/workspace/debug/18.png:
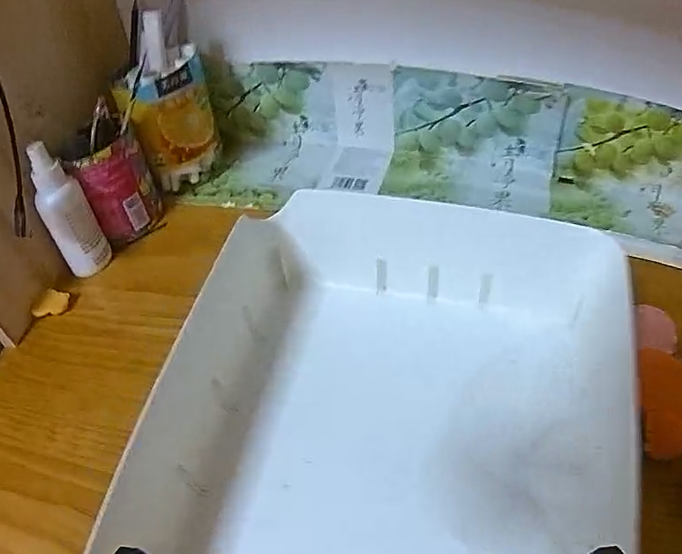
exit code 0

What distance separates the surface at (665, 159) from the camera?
Around 459 mm.

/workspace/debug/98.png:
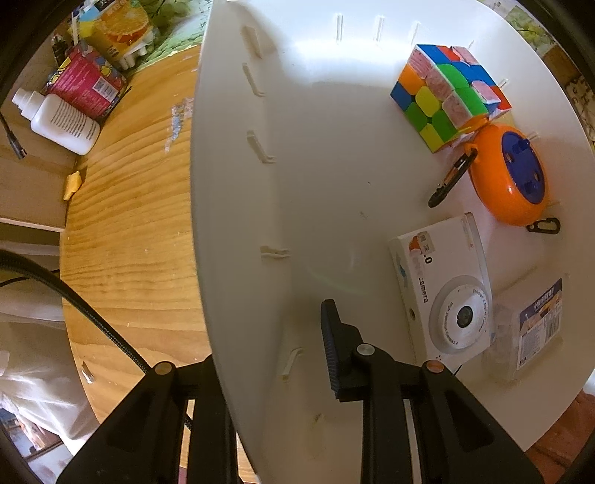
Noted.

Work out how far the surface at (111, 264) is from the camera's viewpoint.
The depth is 266 mm.

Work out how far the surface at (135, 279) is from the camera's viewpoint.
The surface at (135, 279) sits about 262 mm away.

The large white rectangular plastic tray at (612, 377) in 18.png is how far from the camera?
It's 276 mm away.

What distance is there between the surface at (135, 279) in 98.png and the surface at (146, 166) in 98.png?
Best guess: 162 mm.

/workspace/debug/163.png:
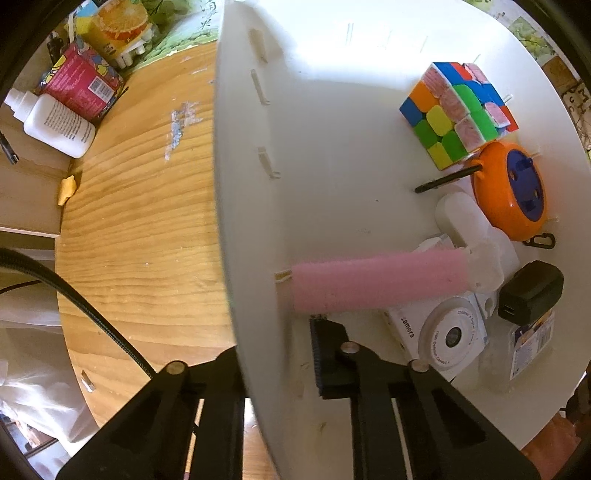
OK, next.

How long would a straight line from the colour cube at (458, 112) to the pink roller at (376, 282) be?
They're about 275 mm apart.

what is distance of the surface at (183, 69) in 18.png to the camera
456 mm.

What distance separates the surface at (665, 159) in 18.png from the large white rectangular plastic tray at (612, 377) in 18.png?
roughly 302 mm

